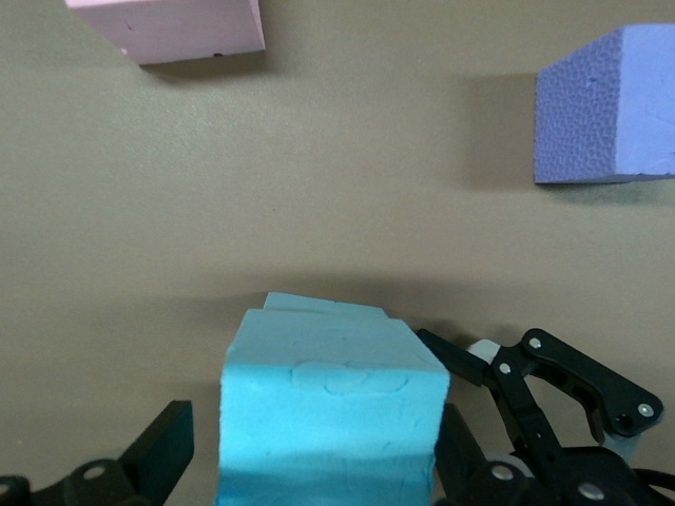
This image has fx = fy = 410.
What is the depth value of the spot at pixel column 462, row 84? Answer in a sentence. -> The camera is separated from the spot at pixel column 462, row 84 by 214mm.
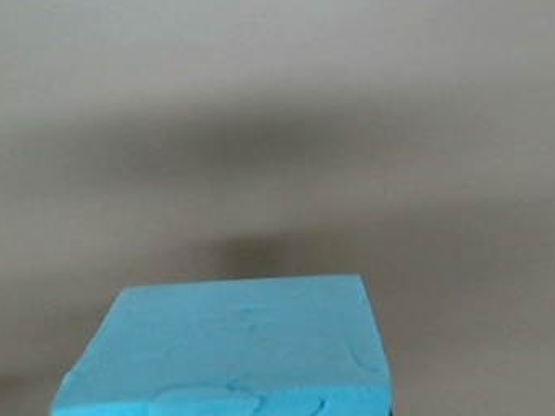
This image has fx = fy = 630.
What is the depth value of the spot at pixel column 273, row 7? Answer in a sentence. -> The camera is separated from the spot at pixel column 273, row 7 by 225mm.
